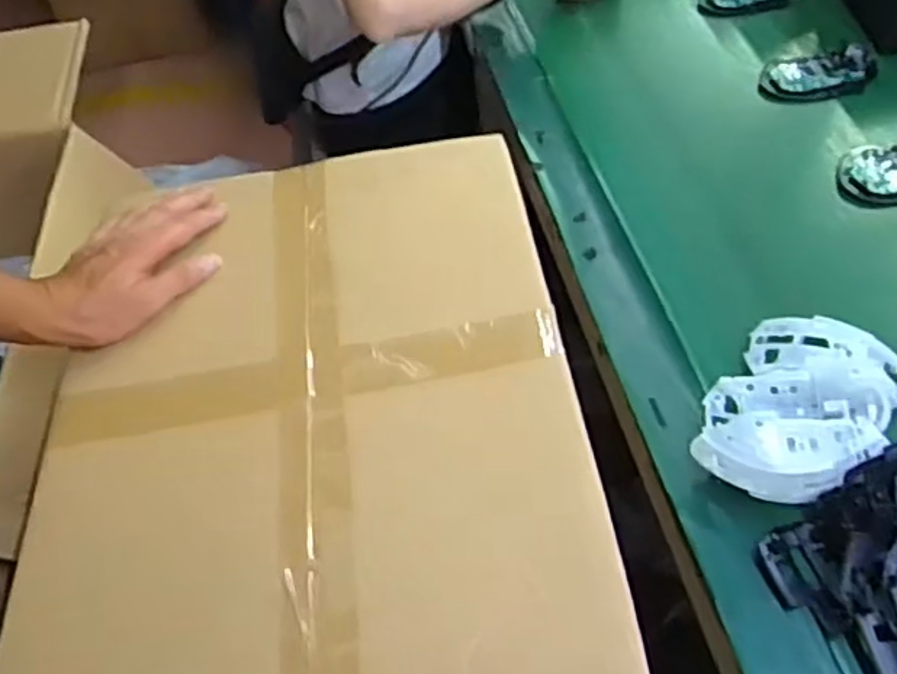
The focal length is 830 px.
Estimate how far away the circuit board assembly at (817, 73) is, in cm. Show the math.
Opposite edges: (757, 90), (877, 63)
Actual size ≈ 12.7 cm
Size in the image = √((877 - 757)² + (90 - 63)²) = 123 px
Depth = focal length × actual size / size in the image = 830 × 12.7 / 123 = 85.7 cm
